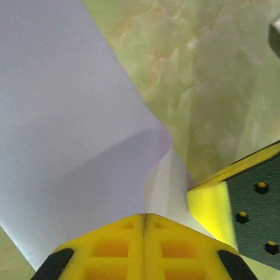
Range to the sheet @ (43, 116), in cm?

11.5 cm

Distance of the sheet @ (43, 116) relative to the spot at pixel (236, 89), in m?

0.151 m

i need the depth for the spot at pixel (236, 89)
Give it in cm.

18.9 cm

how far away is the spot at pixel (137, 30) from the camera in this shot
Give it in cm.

15.1 cm

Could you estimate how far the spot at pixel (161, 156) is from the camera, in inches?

5.7 in

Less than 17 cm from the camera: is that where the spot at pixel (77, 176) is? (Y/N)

Y

